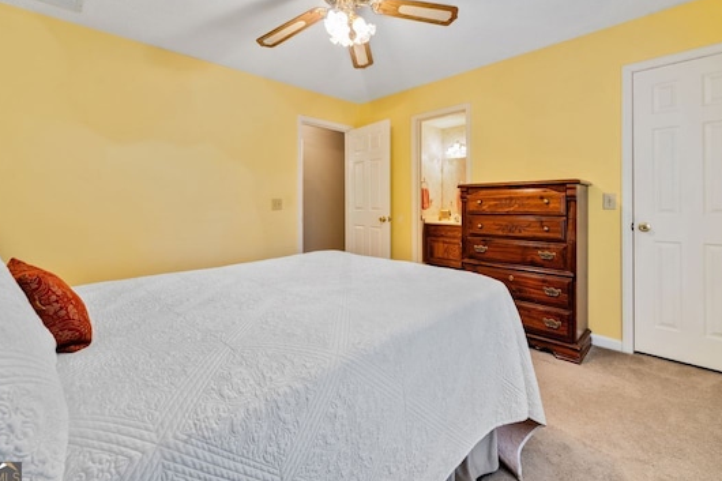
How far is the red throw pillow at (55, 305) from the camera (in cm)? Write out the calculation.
Edges: (16, 258), (72, 353)
Physical size ≈ 32.5 cm
Apparent size = √((72 - 16)² + (353 - 258)²) = 110 px
Focal length ≈ 320 px
Distance from the camera = focal length · physical size / apparent size = 320 · 32.5 / 110 = 94.5 cm
